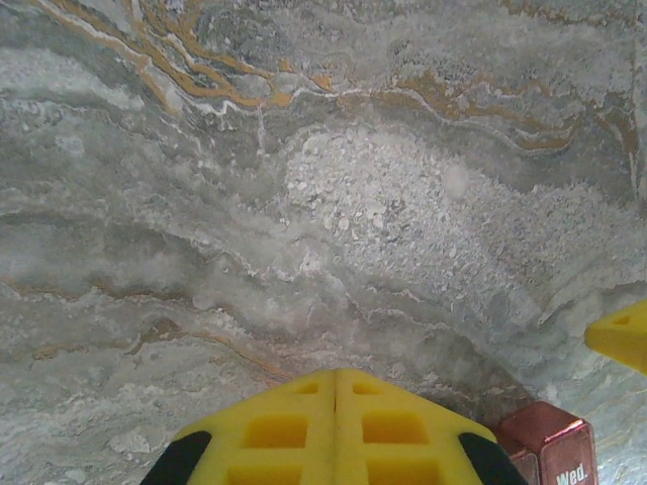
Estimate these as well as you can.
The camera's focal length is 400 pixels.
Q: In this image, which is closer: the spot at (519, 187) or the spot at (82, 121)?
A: the spot at (82, 121)
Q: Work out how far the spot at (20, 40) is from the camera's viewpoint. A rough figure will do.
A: approx. 4 inches
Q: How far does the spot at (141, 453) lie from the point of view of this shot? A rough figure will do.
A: approx. 5 inches
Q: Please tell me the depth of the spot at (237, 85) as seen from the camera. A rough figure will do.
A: approx. 5 inches
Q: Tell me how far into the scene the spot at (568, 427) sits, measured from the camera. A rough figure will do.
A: approx. 6 inches
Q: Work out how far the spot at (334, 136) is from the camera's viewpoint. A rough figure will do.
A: approx. 5 inches
